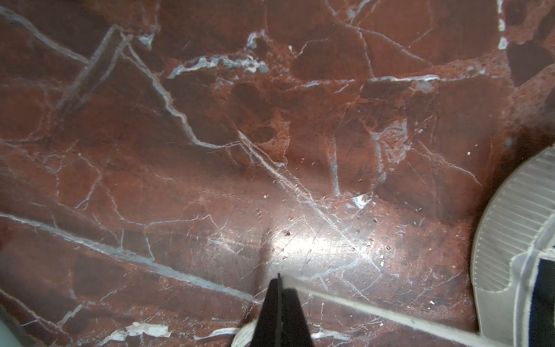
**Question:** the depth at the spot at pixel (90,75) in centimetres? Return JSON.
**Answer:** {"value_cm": 11.8}

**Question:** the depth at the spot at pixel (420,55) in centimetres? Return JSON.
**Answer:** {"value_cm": 12.1}

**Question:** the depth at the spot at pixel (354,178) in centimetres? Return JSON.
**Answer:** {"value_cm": 14.0}

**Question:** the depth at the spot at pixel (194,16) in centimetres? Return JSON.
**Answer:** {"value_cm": 11.2}

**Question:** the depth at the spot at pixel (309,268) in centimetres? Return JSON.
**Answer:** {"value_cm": 15.6}

